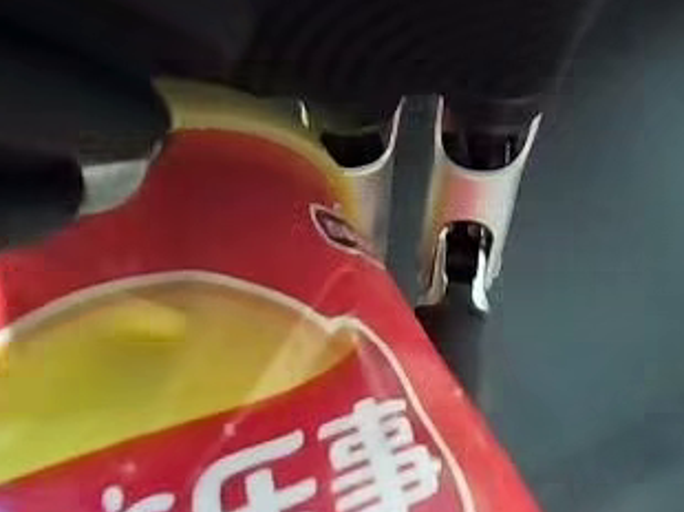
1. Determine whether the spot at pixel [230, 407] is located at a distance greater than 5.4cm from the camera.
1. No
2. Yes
2.
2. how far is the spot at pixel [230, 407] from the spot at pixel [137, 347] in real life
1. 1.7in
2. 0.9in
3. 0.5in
3.
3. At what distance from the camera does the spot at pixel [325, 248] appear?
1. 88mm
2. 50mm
1.
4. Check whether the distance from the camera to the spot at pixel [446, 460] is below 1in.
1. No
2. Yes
1.
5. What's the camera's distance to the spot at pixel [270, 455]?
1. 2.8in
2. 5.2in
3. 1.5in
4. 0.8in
1.
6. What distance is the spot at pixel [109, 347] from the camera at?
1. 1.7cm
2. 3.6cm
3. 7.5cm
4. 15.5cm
3.
